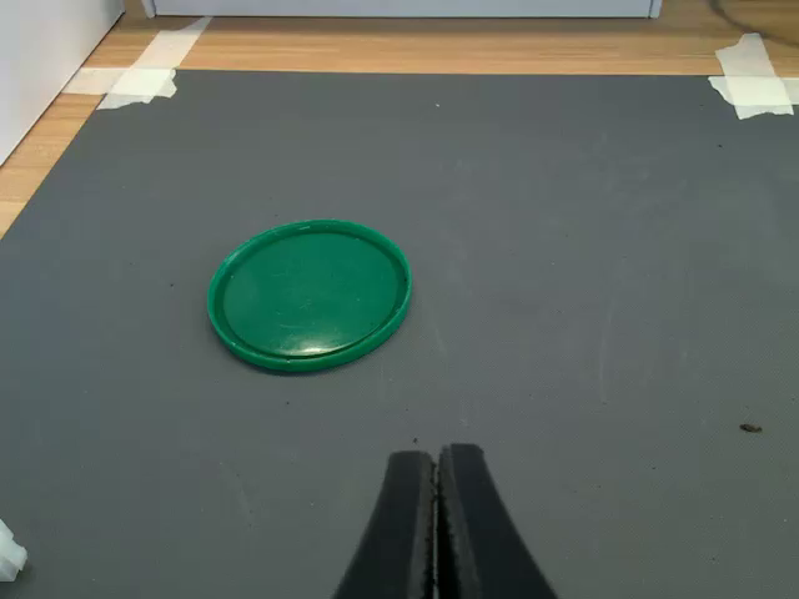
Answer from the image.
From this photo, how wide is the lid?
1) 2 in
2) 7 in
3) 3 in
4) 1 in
3)
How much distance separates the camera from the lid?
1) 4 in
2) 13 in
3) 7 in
2)
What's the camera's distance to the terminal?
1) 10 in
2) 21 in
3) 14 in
1)
